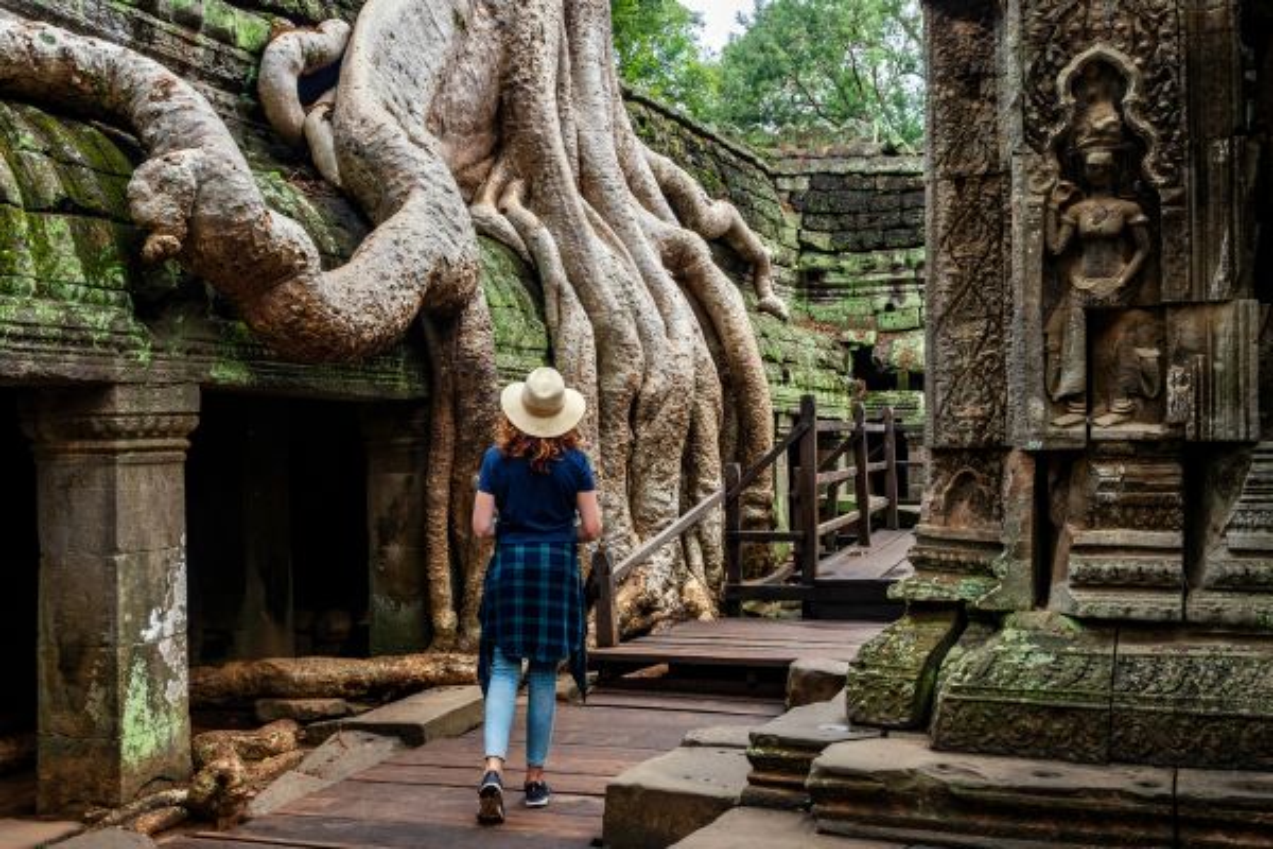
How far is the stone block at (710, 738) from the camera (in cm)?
478.9
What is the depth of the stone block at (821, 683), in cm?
555.1
